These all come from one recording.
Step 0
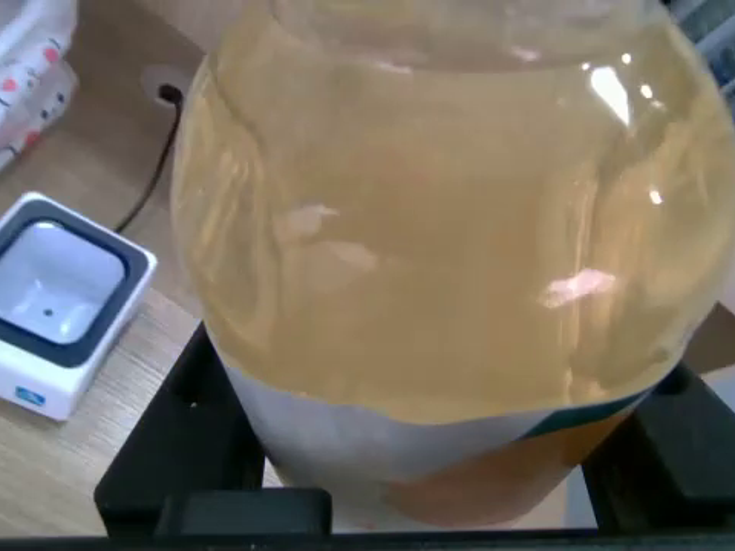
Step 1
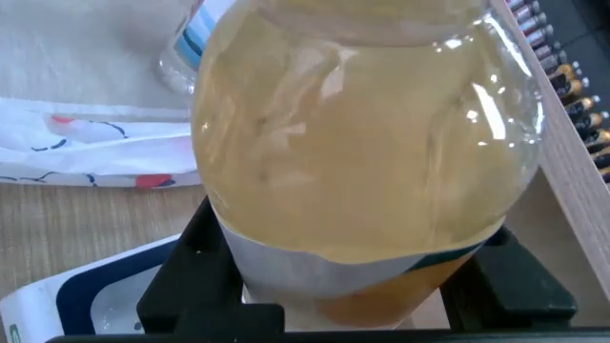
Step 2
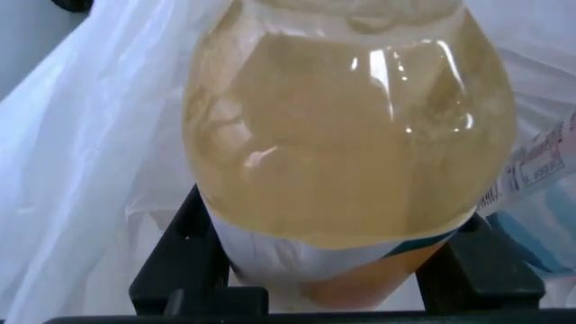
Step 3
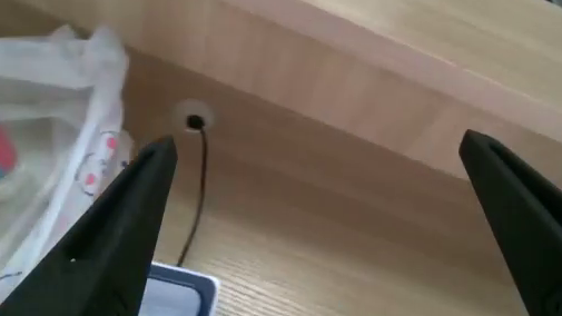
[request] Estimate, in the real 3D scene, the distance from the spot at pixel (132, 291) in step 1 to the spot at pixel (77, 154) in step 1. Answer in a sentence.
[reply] The 3D distance between the spot at pixel (132, 291) in step 1 and the spot at pixel (77, 154) in step 1 comes to 8.5 centimeters.
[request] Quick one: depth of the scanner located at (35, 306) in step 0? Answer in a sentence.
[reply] From where the picture was taken, the scanner located at (35, 306) in step 0 is about 30.3 centimeters away.
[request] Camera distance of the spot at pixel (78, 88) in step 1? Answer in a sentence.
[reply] The z-distance from the camera to the spot at pixel (78, 88) in step 1 is 25.1 centimeters.
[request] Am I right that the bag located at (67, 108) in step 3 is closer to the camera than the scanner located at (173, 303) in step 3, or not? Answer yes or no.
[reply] No.
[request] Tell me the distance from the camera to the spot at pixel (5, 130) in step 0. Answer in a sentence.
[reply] Along the camera's viewing axis, the spot at pixel (5, 130) in step 0 is 34.3 centimeters out.
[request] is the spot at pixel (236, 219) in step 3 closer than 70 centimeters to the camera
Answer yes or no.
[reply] Yes.
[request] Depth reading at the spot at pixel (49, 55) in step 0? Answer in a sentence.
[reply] The camera depth at the spot at pixel (49, 55) in step 0 is 36.8 centimeters.
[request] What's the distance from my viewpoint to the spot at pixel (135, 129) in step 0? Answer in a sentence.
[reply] The z-distance from the camera to the spot at pixel (135, 129) in step 0 is 42.1 centimeters.
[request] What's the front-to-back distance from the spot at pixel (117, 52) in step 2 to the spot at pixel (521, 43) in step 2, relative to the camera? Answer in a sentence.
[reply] From the viewpoint, the spot at pixel (521, 43) in step 2 is farther than the spot at pixel (117, 52) in step 2 by approximately 3.4 centimeters.
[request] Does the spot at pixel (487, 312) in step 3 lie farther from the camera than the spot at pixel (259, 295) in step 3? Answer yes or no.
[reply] Yes.
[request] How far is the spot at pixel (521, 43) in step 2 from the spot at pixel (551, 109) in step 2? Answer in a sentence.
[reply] Between the spot at pixel (521, 43) in step 2 and the spot at pixel (551, 109) in step 2, the distance is 6.8 centimeters.
